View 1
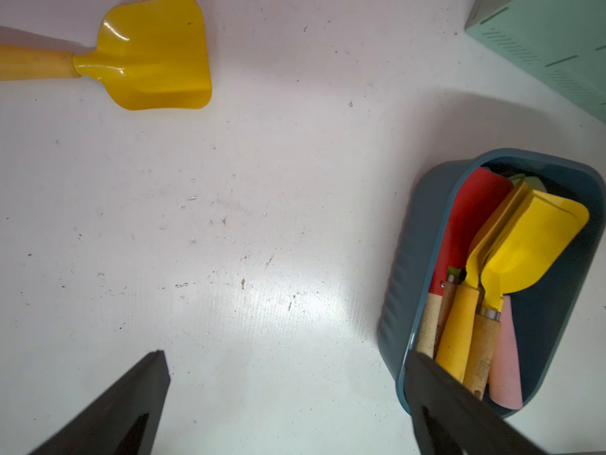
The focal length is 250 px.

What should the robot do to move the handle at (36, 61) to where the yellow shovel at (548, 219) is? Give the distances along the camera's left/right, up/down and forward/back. right by 41 cm; down by 11 cm; forward by 4 cm
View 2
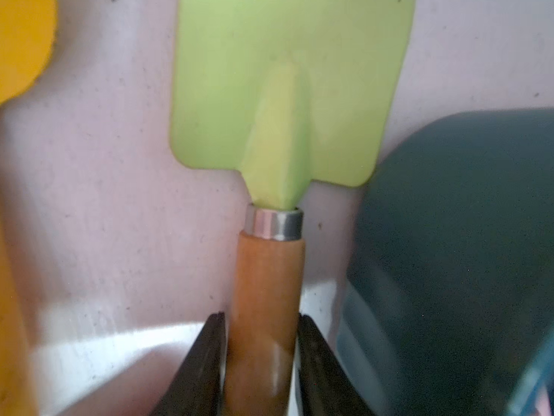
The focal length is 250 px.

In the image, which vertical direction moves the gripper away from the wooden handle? down
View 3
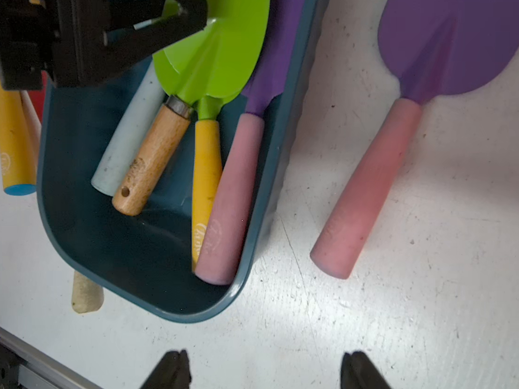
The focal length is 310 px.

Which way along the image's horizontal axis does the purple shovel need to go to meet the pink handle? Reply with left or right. left
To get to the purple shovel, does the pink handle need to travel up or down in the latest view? up
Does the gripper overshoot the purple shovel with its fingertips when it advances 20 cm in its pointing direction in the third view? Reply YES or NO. YES
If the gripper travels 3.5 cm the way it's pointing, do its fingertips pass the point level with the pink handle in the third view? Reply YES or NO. NO
